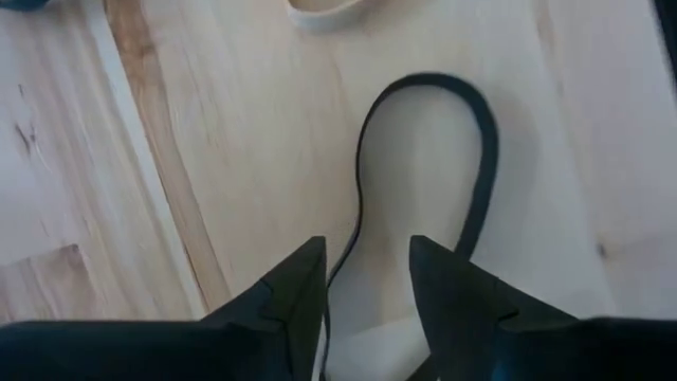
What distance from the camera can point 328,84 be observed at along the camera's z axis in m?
0.15

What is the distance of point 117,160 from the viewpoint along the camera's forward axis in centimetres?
14.6

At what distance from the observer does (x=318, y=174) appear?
5.82 inches

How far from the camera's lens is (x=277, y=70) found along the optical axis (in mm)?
145

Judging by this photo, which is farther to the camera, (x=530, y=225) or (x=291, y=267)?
(x=530, y=225)

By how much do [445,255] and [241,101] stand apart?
0.347 ft

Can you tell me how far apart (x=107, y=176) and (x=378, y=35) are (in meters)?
0.13

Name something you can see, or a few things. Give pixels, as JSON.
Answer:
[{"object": "black rubber band", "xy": [445, 159]}, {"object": "tan band", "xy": [328, 13]}]

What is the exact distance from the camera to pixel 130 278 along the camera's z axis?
5.87 inches

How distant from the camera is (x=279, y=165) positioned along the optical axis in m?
0.15

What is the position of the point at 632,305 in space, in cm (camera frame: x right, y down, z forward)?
(13.2, 5.1, 15.3)

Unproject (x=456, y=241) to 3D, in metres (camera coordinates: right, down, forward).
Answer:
(0.051, 0.021, 0.151)

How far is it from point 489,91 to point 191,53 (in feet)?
0.42

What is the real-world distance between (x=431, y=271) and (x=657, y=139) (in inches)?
5.50

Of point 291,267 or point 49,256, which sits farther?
point 49,256

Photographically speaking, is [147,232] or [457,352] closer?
[457,352]

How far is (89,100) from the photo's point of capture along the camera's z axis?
0.14 metres

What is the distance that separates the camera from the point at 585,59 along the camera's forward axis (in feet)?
0.48
